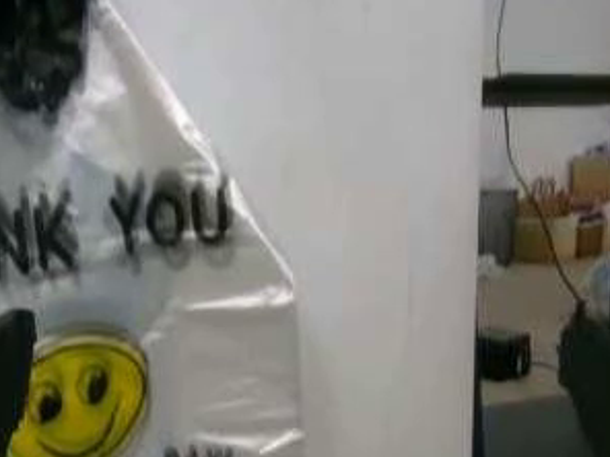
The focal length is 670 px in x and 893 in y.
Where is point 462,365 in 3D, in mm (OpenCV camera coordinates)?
(174, 116, 758)

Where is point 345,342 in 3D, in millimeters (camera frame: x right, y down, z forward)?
(37, 80, 626)

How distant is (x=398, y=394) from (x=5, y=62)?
44.8 cm

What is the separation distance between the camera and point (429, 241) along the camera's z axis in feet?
2.32

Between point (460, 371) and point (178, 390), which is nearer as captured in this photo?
point (178, 390)

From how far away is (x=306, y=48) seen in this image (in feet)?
1.91

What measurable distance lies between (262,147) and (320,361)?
0.16 meters

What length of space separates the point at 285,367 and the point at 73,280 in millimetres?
150

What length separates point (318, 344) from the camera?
1.976 feet

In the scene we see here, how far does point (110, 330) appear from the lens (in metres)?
0.43

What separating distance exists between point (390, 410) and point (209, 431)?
0.868 feet

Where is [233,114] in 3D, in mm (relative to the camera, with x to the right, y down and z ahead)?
(-56, -66, 531)

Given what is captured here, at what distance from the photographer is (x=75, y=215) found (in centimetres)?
41.2

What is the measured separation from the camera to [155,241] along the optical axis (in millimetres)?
445

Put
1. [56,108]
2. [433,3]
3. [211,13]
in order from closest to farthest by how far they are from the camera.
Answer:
[56,108] → [211,13] → [433,3]

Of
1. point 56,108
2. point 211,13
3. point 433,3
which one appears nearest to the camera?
point 56,108

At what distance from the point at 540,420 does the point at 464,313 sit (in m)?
0.79

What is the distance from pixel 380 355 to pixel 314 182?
156mm

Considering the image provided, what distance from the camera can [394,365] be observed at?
677 millimetres

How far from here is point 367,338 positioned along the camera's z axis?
0.65m

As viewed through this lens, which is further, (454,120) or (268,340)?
(454,120)

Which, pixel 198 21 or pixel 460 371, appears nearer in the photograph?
pixel 198 21

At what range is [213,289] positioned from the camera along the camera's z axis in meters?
0.45
